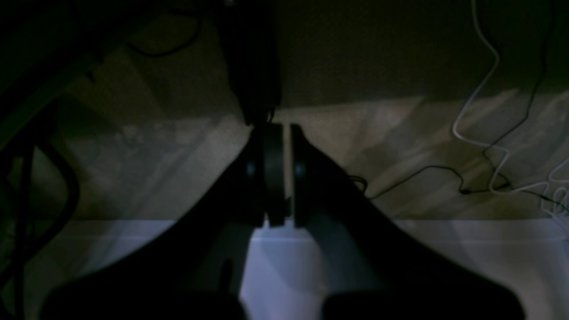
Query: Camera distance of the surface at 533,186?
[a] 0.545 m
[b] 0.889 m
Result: b
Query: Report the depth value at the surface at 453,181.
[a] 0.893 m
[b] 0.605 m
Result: a
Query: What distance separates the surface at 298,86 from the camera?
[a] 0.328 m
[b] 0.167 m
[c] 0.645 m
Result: c
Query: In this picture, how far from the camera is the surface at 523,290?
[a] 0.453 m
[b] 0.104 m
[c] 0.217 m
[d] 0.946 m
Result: d
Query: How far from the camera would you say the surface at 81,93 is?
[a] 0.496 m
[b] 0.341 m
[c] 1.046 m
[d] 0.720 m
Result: d
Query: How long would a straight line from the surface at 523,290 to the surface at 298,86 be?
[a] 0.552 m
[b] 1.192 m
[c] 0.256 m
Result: b
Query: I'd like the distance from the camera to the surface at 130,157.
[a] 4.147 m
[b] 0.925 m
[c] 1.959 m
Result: b
